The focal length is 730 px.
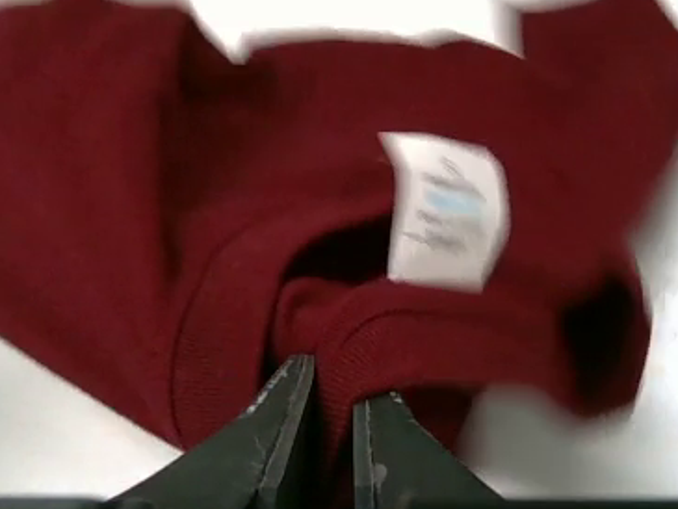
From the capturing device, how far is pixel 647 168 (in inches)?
13.70

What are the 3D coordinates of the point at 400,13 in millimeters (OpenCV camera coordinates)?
(40, -156, 482)

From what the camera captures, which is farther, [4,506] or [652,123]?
[652,123]

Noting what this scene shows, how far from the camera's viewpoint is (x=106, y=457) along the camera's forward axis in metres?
0.478

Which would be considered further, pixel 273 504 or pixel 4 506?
pixel 273 504

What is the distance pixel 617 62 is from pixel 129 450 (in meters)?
0.374

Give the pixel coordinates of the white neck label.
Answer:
(446, 210)

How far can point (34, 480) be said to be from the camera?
0.495 meters

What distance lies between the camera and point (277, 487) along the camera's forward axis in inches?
3.24

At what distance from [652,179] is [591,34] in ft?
0.300

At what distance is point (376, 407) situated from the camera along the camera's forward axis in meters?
0.113

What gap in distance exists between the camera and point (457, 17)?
0.465m

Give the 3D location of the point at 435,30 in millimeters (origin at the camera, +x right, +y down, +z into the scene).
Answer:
(62, -142, 468)

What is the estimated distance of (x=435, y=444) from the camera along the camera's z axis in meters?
0.097

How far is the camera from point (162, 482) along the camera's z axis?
0.085 meters

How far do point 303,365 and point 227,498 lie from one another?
6.2cm

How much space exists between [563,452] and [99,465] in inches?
11.75

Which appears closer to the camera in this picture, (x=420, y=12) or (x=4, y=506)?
(x=4, y=506)
